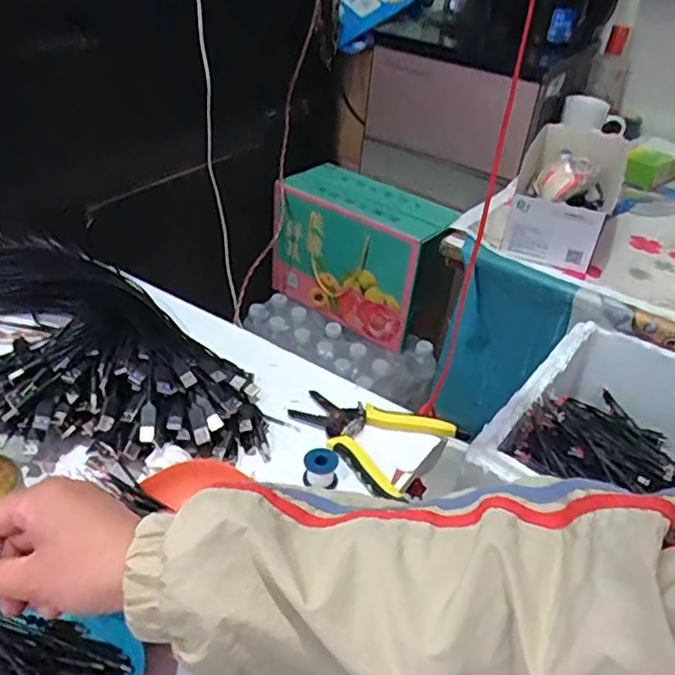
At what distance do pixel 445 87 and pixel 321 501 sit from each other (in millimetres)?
882

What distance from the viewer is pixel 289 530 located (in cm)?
36.1

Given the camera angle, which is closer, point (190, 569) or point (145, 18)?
point (190, 569)

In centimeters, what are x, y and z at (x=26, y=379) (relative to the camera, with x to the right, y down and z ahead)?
(-26.8, 3.6, 56.1)

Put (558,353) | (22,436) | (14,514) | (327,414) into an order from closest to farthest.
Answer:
1. (14,514)
2. (22,436)
3. (327,414)
4. (558,353)

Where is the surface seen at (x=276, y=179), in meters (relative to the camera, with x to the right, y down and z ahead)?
(-0.111, -0.289, 1.192)

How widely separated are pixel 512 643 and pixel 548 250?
0.655 metres

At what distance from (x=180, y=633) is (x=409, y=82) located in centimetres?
105.8

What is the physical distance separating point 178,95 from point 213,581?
799 millimetres

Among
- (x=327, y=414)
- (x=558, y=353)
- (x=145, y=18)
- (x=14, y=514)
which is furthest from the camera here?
(x=145, y=18)

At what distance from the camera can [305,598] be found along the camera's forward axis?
1.039ft

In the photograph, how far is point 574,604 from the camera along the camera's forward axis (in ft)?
0.954

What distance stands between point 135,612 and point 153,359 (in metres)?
0.289

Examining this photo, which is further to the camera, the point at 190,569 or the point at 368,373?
the point at 368,373

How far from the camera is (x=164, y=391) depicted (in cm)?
55.4

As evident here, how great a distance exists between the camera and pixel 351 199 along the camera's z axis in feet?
3.724

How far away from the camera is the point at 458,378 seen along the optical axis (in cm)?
100.0

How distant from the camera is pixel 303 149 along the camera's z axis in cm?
120.5

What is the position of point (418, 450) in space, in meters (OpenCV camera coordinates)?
(0.077, 0.108, 0.624)

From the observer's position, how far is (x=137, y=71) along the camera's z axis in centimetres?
92.6

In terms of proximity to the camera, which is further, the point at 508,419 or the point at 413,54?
the point at 413,54

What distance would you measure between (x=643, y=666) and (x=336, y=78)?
1.103m

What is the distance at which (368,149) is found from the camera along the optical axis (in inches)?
48.68
